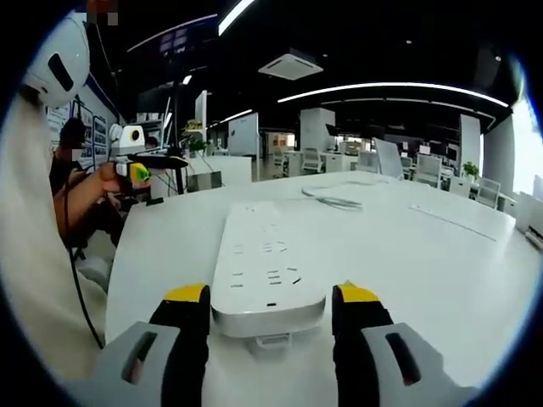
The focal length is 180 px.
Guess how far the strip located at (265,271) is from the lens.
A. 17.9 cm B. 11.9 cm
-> B. 11.9 cm
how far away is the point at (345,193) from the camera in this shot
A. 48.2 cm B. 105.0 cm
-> A. 48.2 cm
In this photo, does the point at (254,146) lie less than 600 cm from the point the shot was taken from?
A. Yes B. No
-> A. Yes
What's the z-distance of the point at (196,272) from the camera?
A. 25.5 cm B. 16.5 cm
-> B. 16.5 cm
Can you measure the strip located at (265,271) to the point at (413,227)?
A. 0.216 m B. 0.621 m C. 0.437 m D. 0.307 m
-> D. 0.307 m
